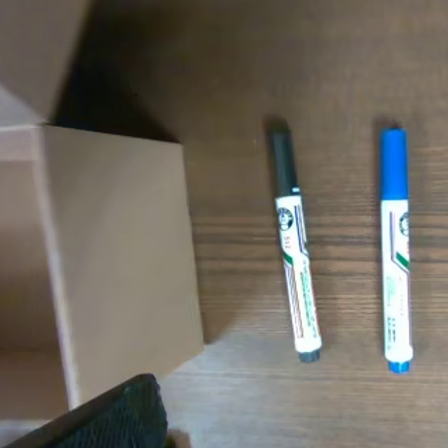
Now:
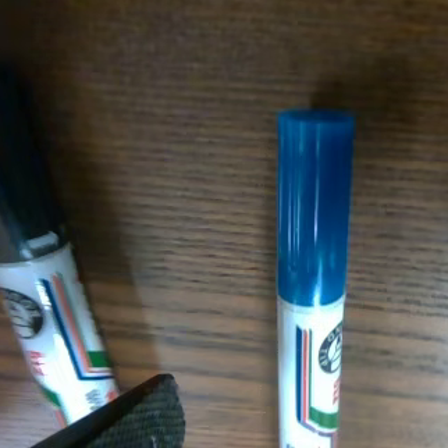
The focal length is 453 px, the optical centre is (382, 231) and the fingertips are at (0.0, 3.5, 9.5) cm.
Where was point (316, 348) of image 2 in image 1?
[398, 221]
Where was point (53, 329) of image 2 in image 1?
[294, 226]
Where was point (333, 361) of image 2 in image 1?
[404, 229]
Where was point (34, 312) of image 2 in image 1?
[290, 217]
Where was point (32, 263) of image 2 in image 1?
[290, 197]
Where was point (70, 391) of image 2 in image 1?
[296, 258]
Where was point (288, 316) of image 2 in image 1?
[385, 206]
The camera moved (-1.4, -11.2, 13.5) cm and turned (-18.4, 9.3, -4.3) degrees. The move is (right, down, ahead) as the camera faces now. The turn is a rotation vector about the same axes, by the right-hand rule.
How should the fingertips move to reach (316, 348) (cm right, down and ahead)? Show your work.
In image 1: (398, 221)
Lens distortion: small
Without the rotation = (398, 221) rotated by (18.4, -9.3, 4.3) degrees = (329, 67)
Parallax in y = 67 − 348 = -281 px
Pixels from centre = 67 − 231 = -164 px
Depth = (focal length × move down − pixels from centre × move ahead) ÷ parallax = (453 × (-11.2) − (-164) × 13.5) ÷ (-281) = (-5073.6 − (-2214)) ÷ (-281) = -2859.6 ÷ (-281) = 10.2 cm
Right of the camera = (x − centre x) × depth ÷ focal length = (316 − 382) × 10.2 ÷ 453 = -1.5 cm
Down from the camera = (y − centre y) × depth ÷ focal length = (348 − 231) × 10.2 ÷ 453 = 2.6 cm
From the fingertips = (right, down, depth) − fingertips = (-1.5, 2.6, 10.2) − (0.0, 3.5, 9.5) = (-1.5, -0.9, 0.7) cm
Between the fingers? maybe
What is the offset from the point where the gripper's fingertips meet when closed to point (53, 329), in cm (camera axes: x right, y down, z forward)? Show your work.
In image 1: (294, 226)
Lens distortion: small
Without the rotation = (294, 226) rotated by (18.4, -9.3, 4.3) degrees = (212, 60)
Parallax in y = 60 − 329 = -269 px
Pixels from centre = 60 − 231 = -171 px
Depth = (focal length × move down − pixels from centre × move ahead) ÷ parallax = (453 × (-11.2) − (-171) × 13.5) ÷ (-269) = (-5073.6 − (-2308.5)) ÷ (-269) = -2765.1 ÷ (-269) = 10.3 cm
Right of the camera = (x − centre x) × depth ÷ focal length = (53 − 382) × 10.3 ÷ 453 = -7.5 cm
Down from the camera = (y − centre y) × depth ÷ focal length = (329 − 231) × 10.3 ÷ 453 = 2.2 cm
From the fingertips = (right, down, depth) − fingertips = (-7.5, 2.2, 10.3) − (0.0, 3.5, 9.5) = (-7.5, -1.3, 0.8) cm
Between the fingers? no
